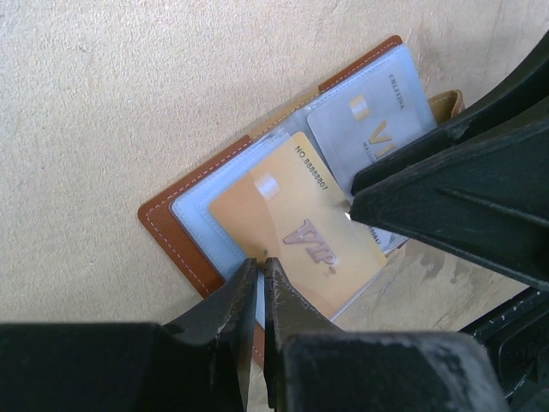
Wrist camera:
**Compare the spot at pixel (285, 111) with the spot at pixel (244, 355): which one is closer to the camera?
[A] the spot at pixel (285, 111) [B] the spot at pixel (244, 355)**
B

**Estimate the distance from the camera to the spot at pixel (227, 124).
[A] 0.146 m [B] 0.306 m [C] 0.101 m [D] 0.212 m**
A

**Tell me the distance from the camera to the spot at pixel (67, 139).
[A] 0.172 m [B] 0.121 m**
B

